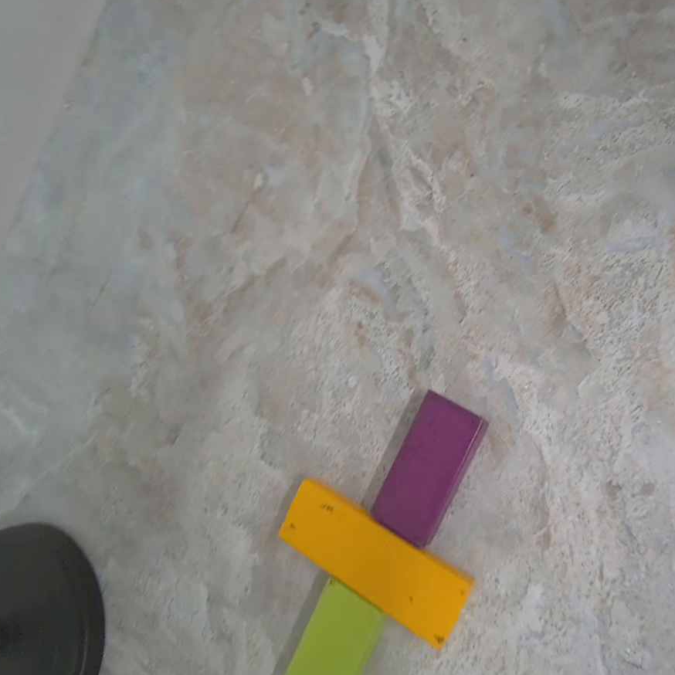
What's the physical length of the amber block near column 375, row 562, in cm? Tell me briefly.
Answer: At full length, the amber block near column 375, row 562 measures close to 8.8 cm.
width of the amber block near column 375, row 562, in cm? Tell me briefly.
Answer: The amber block near column 375, row 562 has a width of 3.0 cm.
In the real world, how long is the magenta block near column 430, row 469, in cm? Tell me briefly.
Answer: The length of the magenta block near column 430, row 469 is about 5.9 cm.
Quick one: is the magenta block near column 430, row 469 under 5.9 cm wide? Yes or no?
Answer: Yes
